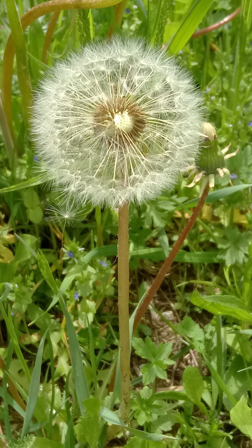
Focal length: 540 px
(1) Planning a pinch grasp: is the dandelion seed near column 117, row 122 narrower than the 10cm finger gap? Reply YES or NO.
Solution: YES
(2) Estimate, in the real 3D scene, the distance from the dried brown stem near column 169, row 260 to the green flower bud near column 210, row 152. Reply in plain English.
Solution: roughly 3.7cm
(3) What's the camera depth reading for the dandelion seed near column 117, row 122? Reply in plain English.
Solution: It's roughly 16.1cm from the lens.
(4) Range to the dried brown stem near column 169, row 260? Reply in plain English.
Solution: 17.3cm or so.
